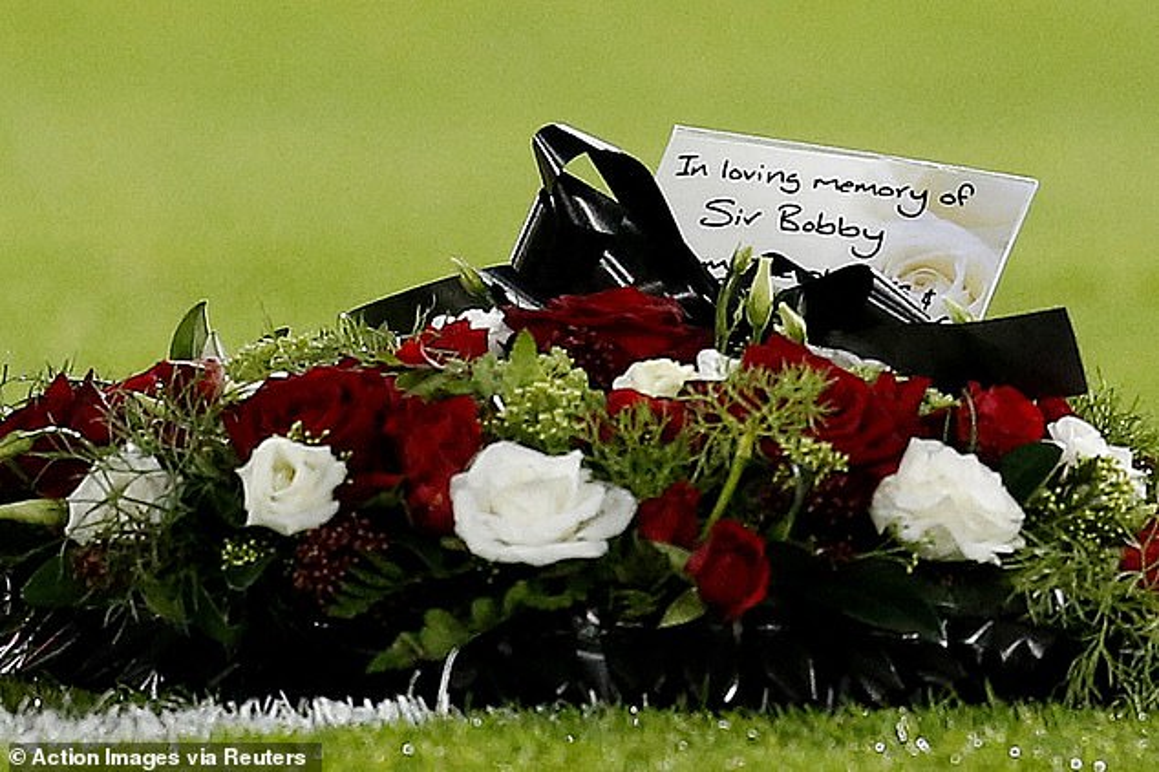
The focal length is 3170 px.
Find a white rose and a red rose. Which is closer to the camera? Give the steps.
White rose: at (536, 507), depth ~ 96.3 cm
Red rose: at (611, 330), depth ~ 106.6 cm
Compare the depths: 96.3 < 106.6
Closer: white rose
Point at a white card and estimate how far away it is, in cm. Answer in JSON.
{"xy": [847, 211], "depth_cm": 122.7}
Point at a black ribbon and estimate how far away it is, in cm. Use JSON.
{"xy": [669, 268], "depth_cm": 114.5}
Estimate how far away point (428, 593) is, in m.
0.984
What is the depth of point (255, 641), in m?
1.003
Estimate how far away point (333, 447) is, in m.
0.992
